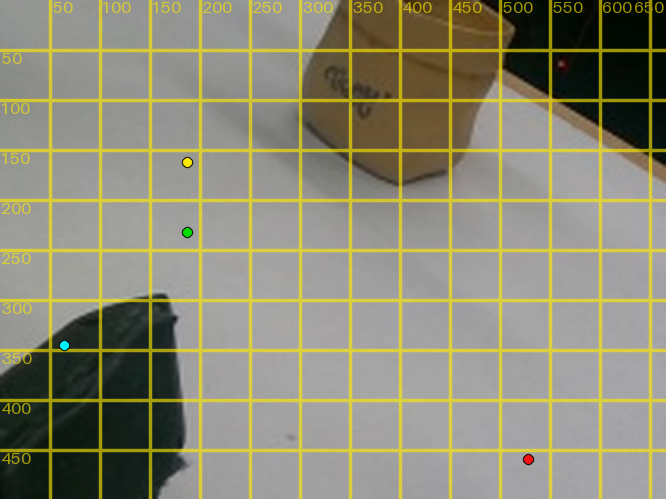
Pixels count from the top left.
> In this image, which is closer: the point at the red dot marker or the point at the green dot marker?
The point at the red dot marker is in front.
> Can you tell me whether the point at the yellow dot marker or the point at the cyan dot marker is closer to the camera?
The point at the cyan dot marker is nearer.
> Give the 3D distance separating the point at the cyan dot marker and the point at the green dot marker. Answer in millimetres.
Around 169 mm, point to point.
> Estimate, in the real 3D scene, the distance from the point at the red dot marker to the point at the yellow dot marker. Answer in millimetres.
About 174 mm.
